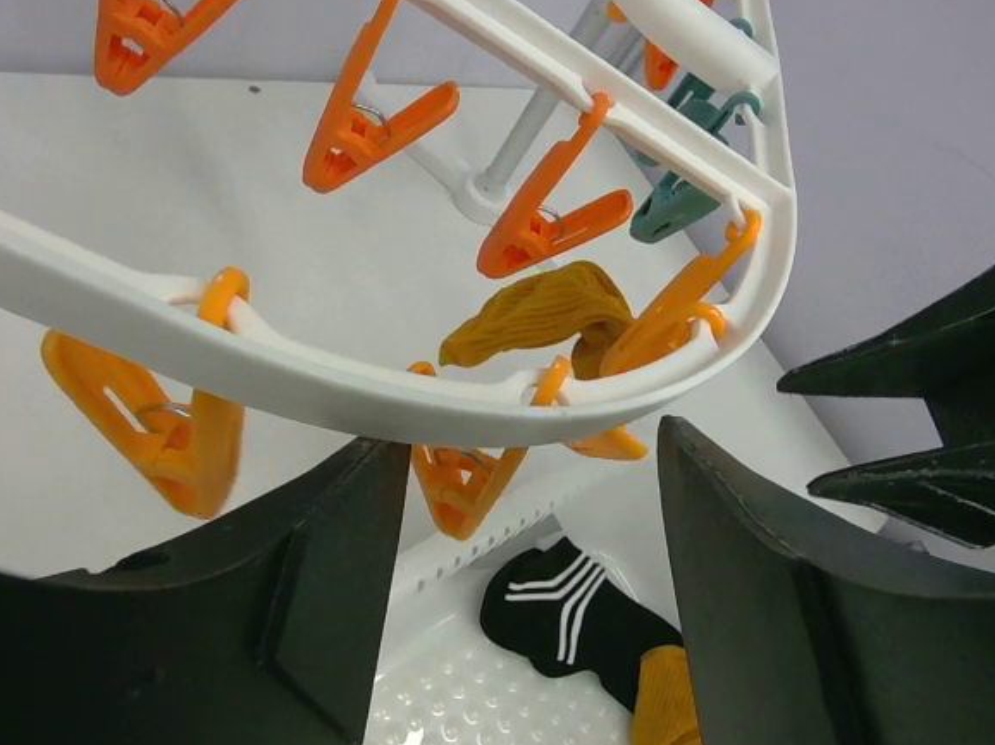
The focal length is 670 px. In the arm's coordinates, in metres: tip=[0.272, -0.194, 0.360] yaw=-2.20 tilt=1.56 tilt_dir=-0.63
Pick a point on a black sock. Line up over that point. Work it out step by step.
Black sock: at (553, 609)
Going straight down, the gripper lands at: (529, 435)
Error right in the picture ≈ 0.194 m
Error up in the picture ≈ 0.087 m, after correcting for the viewing angle (in raw pixels, the point is below the landing spot)
Picture right, in the arm's axes = (cos(yaw), sin(yaw)) = (cos(-2.20), sin(-2.20)) = (-0.589, -0.808)
Picture up, in the arm's axes = (-sin(yaw), cos(yaw)) = (0.808, -0.589)
Move = error right · picture right + error up · picture up = 0.194 · (-0.589, -0.808) + 0.087 · (0.808, -0.589) = (-0.044, -0.208) m
Goal = tip + move = (0.272, -0.194) + (-0.044, -0.208) = (0.228, -0.402) m
Distance to move = √((-0.044)² + (-0.208)²) = 0.213 m
Lined up before the move (within 0.02 m)? 0.213 ≥ 0.02, so no
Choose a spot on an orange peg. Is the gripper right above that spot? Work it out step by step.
Orange peg: at (522, 240)
Going straight down, the gripper lands at: (529, 435)
Error right in the picture ≈ 0.007 m
Error up in the picture ≈ 0.088 m
Picture right, in the arm's axes = (cos(yaw), sin(yaw)) = (cos(-2.20), sin(-2.20)) = (-0.589, -0.808)
Picture up, in the arm's axes = (-sin(yaw), cos(yaw)) = (0.808, -0.589)
Move = error right · picture right + error up · picture up = 0.007 · (-0.589, -0.808) + 0.088 · (0.808, -0.589) = (0.067, -0.057) m
Goal = tip + move = (0.272, -0.194) + (0.067, -0.057) = (0.339, -0.251) m
Distance to move = √(0.067² + (-0.057)²) = 0.088 m
Lined up (within 0.02 m)? 0.088 ≥ 0.02, so no
